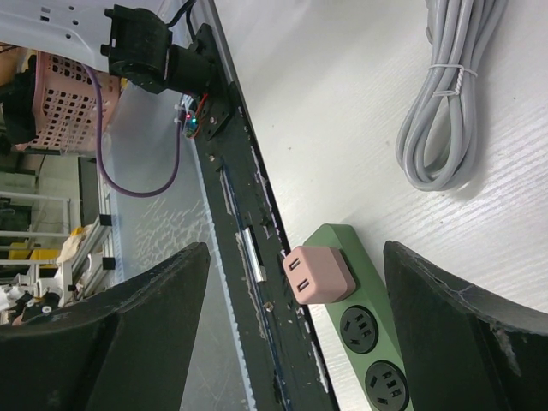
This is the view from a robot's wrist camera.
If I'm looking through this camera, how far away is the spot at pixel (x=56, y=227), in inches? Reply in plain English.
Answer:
The spot at pixel (x=56, y=227) sits 185.4 in from the camera.
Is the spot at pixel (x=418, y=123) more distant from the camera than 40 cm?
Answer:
no
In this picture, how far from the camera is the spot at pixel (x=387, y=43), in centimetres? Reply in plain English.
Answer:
The estimated depth of the spot at pixel (x=387, y=43) from the camera is 32.6 cm.
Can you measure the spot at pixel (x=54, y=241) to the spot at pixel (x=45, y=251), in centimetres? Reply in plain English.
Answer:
The straight-line distance between the spot at pixel (x=54, y=241) and the spot at pixel (x=45, y=251) is 22.7 cm.
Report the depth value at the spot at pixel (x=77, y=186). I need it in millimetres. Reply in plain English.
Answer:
From where the picture was taken, the spot at pixel (x=77, y=186) is about 5039 mm away.
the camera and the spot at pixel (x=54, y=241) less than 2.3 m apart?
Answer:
no
